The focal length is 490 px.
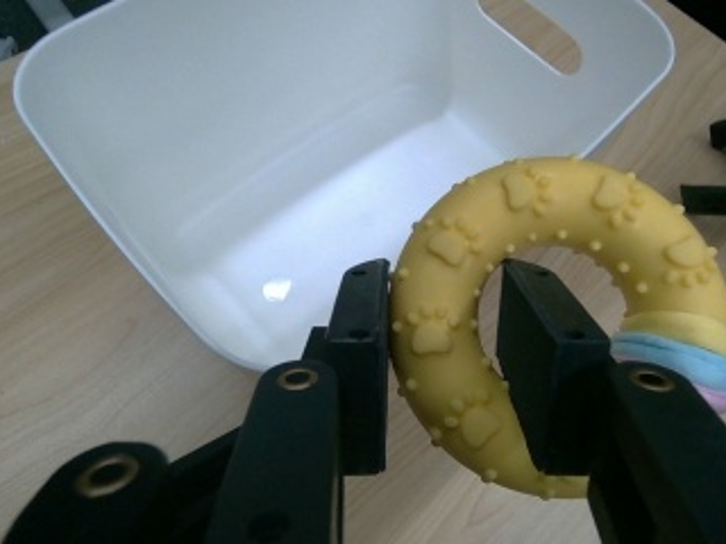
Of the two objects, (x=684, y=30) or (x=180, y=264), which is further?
(x=684, y=30)

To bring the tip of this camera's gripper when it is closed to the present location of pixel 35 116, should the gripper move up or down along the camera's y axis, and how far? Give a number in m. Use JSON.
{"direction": "up", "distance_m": 0.066}

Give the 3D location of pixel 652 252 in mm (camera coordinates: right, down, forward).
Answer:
(53, -4, 87)

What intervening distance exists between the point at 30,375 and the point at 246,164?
18.0cm

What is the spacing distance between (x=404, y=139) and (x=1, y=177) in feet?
0.926

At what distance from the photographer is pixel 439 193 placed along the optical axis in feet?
1.173

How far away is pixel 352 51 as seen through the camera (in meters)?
0.337

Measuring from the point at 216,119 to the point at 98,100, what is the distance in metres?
0.074

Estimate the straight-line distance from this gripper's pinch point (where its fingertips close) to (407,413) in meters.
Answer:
0.204

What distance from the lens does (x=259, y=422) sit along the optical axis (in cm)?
6.3

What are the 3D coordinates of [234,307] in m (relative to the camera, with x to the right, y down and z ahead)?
(-0.080, 0.022, 0.316)

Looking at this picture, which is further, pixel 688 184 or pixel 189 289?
pixel 688 184

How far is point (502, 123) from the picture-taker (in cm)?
35.5

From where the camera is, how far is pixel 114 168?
25.9 cm

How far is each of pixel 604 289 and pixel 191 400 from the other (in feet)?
0.932

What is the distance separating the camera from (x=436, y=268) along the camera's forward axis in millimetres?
93

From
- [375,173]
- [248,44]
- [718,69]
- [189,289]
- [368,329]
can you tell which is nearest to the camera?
[368,329]

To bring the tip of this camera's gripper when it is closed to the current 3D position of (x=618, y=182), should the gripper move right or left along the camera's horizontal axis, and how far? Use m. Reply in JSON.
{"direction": "right", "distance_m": 0.029}

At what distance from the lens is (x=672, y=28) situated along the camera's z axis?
1.529ft

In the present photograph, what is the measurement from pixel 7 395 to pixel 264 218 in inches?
7.02

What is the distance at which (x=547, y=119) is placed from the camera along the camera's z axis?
0.321m

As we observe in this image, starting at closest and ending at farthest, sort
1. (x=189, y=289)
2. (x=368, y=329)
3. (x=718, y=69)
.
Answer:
(x=368, y=329) → (x=189, y=289) → (x=718, y=69)

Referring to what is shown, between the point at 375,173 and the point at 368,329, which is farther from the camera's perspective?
the point at 375,173

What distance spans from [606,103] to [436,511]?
25.8cm

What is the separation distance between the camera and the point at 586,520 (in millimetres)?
281

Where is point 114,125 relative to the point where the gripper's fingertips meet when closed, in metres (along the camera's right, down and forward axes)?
(-0.139, -0.078, 0.136)

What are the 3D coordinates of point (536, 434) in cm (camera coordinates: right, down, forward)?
(2.9, 2.7, 7.9)
